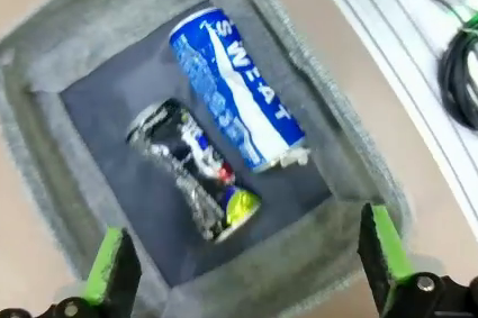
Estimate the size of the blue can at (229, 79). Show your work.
Physical span ≈ 12.9 cm
Edge pixels: (188, 16), (283, 163)
Span in pixels = √((283 − 188)² + (163 − 16)²) = 175 px
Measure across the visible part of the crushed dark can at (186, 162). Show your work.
Physical span ≈ 11.4 cm
Edge pixels: (145, 109), (238, 227)
Span in pixels = √((238 − 145)² + (227 − 109)²) = 150 px
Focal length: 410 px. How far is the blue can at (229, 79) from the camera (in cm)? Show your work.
Depth = focal length × physical span ÷ span in pixels = 410 × 12.9 ÷ 175 = 30.2 cm
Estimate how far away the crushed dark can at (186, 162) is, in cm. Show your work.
Depth = focal length × physical span ÷ span in pixels = 410 × 11.4 ÷ 150 = 31.2 cm
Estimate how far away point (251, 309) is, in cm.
28.6
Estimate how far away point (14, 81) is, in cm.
31.3
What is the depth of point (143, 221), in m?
0.33
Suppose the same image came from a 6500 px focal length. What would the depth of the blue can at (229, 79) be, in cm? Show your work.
Depth = focal length × physical span ÷ span in pixels = 6500 × 12.9 ÷ 175 = 479.1 cm
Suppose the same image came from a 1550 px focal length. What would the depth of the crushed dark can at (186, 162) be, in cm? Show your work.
Depth = focal length × physical span ÷ span in pixels = 1550 × 11.4 ÷ 150 = 117.8 cm
